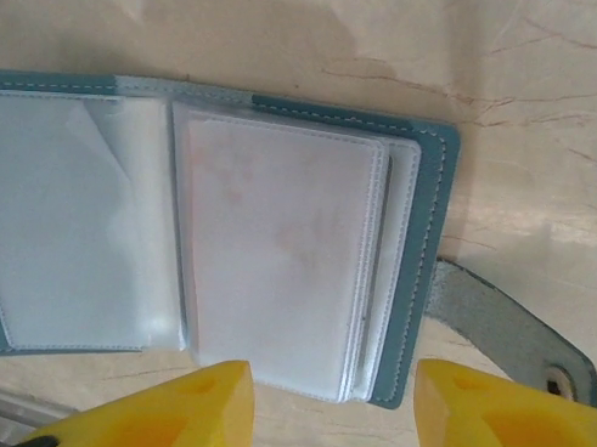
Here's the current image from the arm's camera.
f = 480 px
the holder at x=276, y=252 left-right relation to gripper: left
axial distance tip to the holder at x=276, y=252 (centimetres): 5.2
